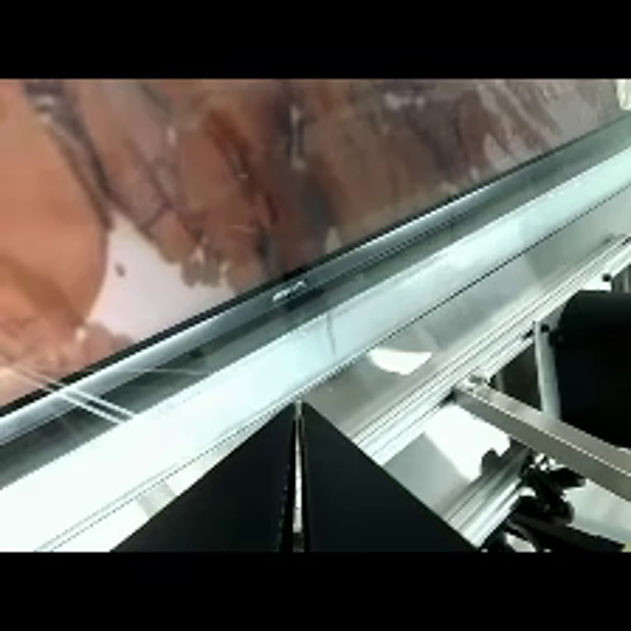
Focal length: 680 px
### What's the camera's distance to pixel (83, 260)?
Roughly 30.7 cm

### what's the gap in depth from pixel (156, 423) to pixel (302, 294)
Roughly 5.6 cm

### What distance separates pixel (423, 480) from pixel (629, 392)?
Roughly 21.1 cm

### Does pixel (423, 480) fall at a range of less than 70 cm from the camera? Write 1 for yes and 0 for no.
1

